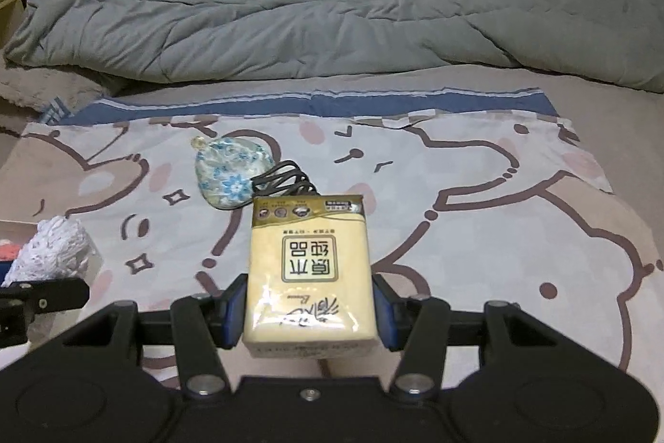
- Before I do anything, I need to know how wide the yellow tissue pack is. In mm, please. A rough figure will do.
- 45 mm
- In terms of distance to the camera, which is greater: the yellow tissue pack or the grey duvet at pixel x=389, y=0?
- The grey duvet
